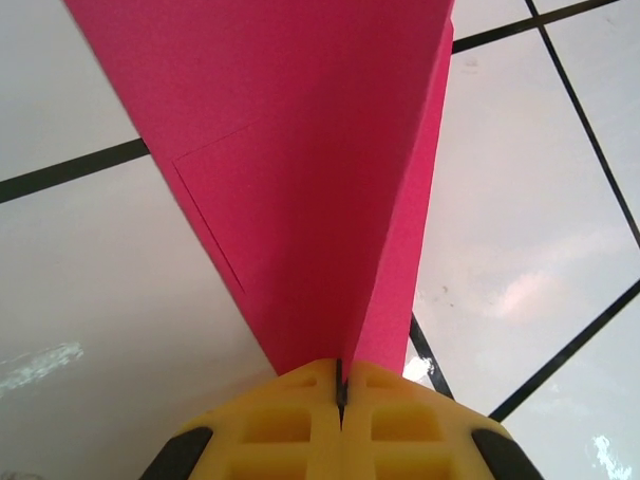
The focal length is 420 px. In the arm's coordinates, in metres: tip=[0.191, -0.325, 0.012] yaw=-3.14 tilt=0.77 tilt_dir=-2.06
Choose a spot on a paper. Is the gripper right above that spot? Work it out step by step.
Paper: pixel (282, 95)
Going straight down, the gripper lands at: (334, 379)
Error right in the image ≈ -0.015 m
Error up in the image ≈ 0.068 m
Image right, in the arm's axes = (cos(yaw), sin(yaw)) = (cos(-3.14), sin(-3.14)) = (-1.000, -0.002)
Image up, in the arm's axes = (-sin(yaw), cos(yaw)) = (0.002, -1.000)
Move = error right × image right + error up × image up = -0.015 × (-1.000, -0.002) + 0.068 × (0.002, -1.000) = (0.015, -0.068) m
Goal = tip + move = (0.191, -0.325) + (0.015, -0.068) = (0.206, -0.393) m
Length of the move = √(0.015² + (-0.068)²) = 0.070 m
Lined up (within 0.02 m)? 0.070 ≥ 0.02, so no
